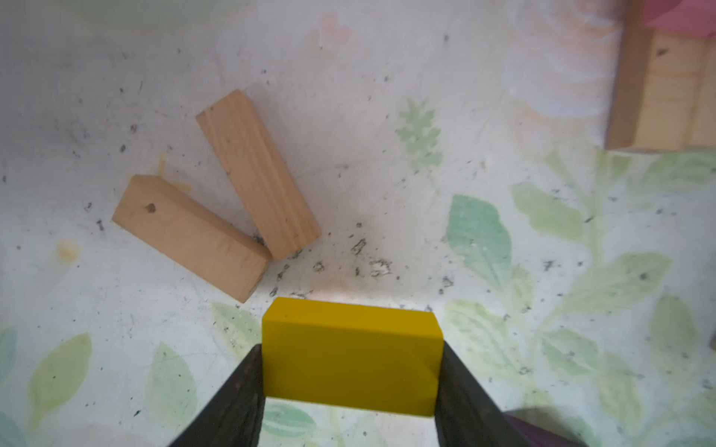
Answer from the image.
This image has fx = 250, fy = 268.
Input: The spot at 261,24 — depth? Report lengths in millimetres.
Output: Roughly 128 millimeters
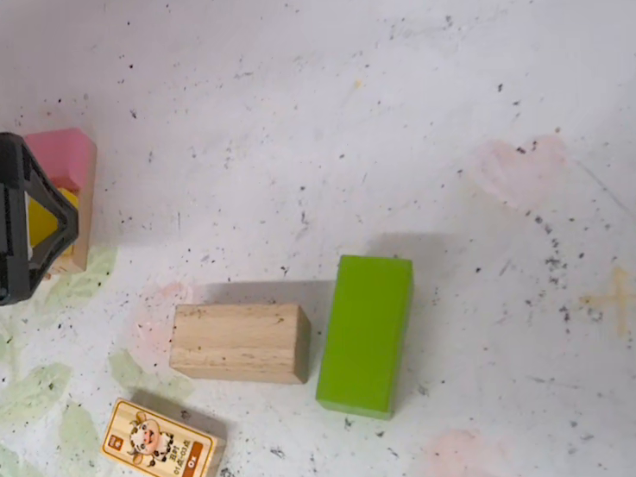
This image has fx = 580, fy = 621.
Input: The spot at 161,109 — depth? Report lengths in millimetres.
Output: Roughly 348 millimeters
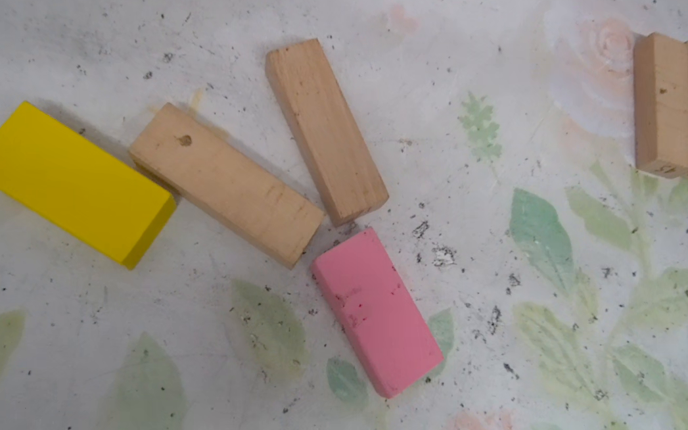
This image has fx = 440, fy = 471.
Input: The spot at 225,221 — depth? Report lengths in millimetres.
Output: Roughly 180 millimeters
